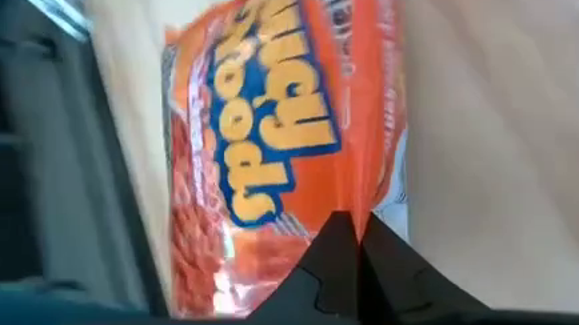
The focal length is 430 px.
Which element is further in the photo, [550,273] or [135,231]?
[135,231]

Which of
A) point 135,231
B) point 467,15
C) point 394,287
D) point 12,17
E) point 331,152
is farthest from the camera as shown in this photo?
point 12,17

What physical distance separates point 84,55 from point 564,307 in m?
0.31

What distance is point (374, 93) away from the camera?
0.10m

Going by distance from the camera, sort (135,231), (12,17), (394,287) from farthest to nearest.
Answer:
(12,17) > (135,231) > (394,287)

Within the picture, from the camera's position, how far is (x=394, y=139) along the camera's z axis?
0.11 metres

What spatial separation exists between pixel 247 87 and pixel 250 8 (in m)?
0.03

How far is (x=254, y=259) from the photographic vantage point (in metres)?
0.12

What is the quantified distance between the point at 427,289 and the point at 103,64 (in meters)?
0.28

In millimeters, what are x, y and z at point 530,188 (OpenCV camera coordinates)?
(67, 7, 117)

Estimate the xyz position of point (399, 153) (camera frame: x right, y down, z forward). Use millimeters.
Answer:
(29, -2, 112)

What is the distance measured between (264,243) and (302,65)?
5.0 cm

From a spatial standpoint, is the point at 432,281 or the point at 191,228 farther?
the point at 191,228

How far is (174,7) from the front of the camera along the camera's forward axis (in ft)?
0.77

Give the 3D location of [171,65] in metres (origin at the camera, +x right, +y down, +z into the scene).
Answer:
(-0.044, -0.036, 0.162)

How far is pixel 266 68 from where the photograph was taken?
0.12 m

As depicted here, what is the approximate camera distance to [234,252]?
0.424ft

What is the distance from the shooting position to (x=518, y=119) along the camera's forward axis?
0.390 ft

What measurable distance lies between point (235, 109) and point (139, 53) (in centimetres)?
15.6

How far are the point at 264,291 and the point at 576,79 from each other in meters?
0.10

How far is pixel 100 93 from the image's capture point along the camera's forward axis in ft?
0.94

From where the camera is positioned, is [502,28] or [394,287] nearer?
[394,287]

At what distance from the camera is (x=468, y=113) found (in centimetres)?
12.8
